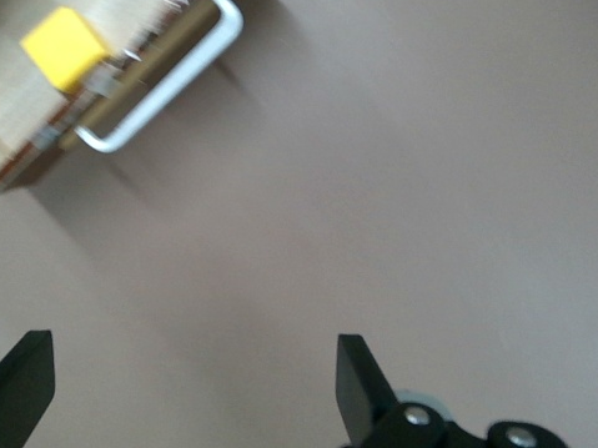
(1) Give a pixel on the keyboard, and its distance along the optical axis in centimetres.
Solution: Keyboard not visible
(2) Find the handle and give the pixel.
Solution: (x=166, y=94)
(3) Find the block and give the pixel.
Solution: (x=64, y=49)
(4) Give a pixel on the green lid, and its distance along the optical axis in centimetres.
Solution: Not visible
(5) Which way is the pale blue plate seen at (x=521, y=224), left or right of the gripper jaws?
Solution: No pale blue plate visible
